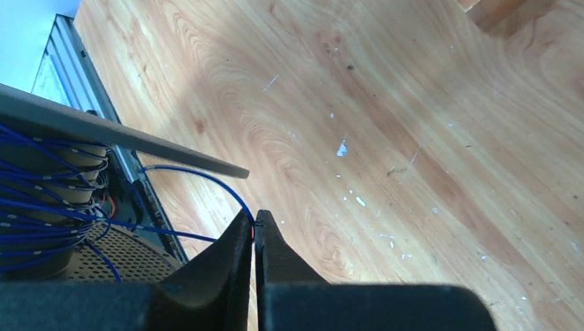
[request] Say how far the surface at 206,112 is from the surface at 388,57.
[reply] 20.1 centimeters
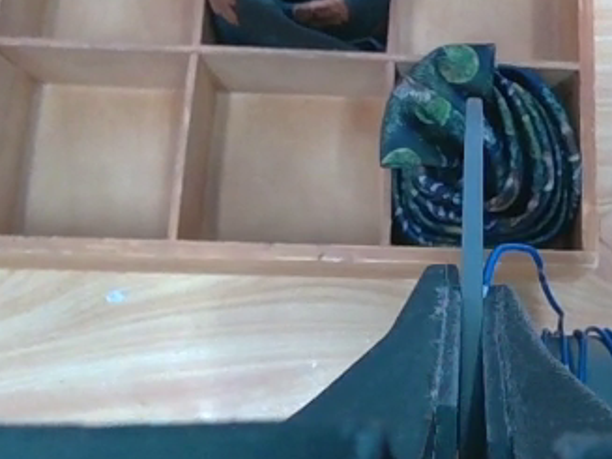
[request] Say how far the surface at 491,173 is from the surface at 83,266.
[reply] 18.4 centimeters
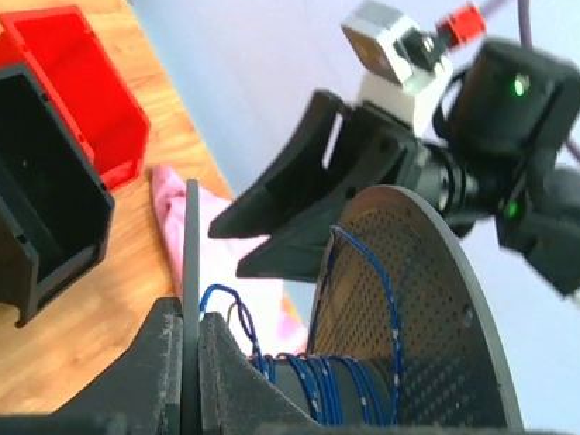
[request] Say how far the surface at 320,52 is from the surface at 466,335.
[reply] 76.8 centimeters
